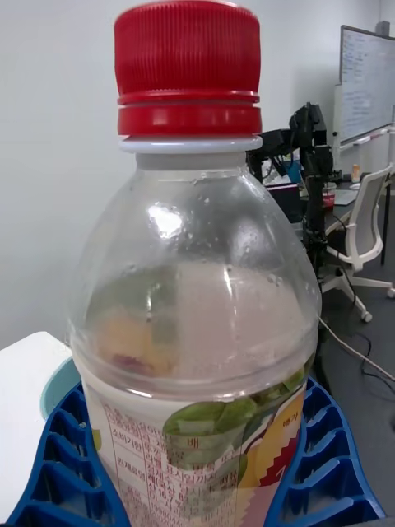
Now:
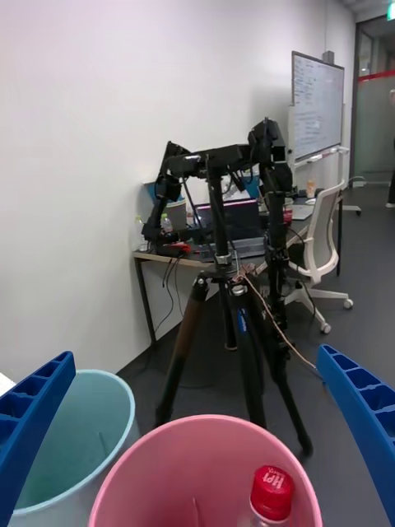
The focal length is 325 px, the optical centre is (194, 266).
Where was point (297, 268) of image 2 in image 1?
[337, 254]
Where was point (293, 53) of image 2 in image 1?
[342, 27]
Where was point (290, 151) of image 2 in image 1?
[334, 133]
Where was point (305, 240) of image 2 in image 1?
[347, 226]
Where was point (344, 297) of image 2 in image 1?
[388, 286]
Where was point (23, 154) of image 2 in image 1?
[73, 142]
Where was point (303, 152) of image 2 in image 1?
[349, 134]
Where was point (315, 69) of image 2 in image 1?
[367, 43]
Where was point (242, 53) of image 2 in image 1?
[287, 31]
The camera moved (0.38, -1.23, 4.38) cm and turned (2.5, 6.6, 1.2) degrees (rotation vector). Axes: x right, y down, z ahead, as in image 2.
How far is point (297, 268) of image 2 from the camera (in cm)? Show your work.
In image 1: (337, 254)
Lens distortion: small
With the camera's turn undone = (337, 254) rotated by (-2.5, -6.6, -1.2) degrees = (294, 266)
Shift in x = 294 - 297 = -3 px, too small to triangulate
Estimated depth: about 202.8 cm
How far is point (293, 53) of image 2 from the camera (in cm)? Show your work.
In image 1: (342, 27)
Lens distortion: too large to triangulate
Estimated depth: about 267.5 cm
